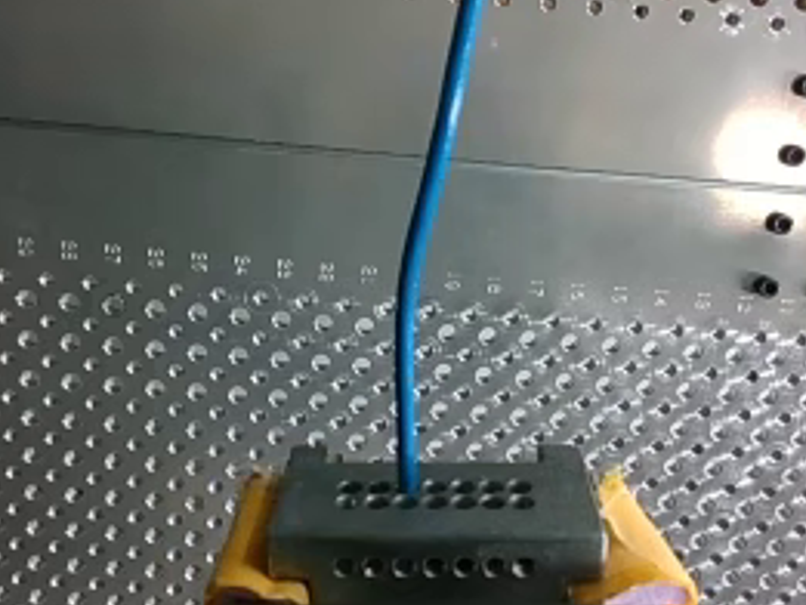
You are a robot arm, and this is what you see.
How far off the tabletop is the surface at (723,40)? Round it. It's 0 cm up.
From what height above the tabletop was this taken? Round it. It's 43 cm up.
